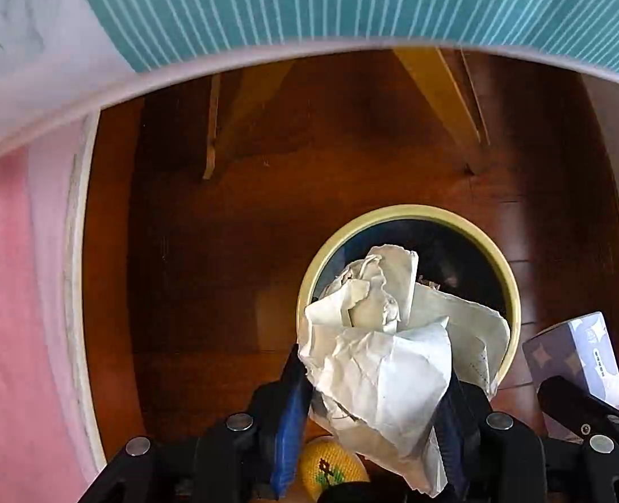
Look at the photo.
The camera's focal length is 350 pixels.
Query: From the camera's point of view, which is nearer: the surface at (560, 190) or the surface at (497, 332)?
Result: the surface at (497, 332)
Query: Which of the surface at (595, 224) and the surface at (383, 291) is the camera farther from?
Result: the surface at (595, 224)
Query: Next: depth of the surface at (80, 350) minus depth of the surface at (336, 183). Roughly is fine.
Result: approximately -11 inches
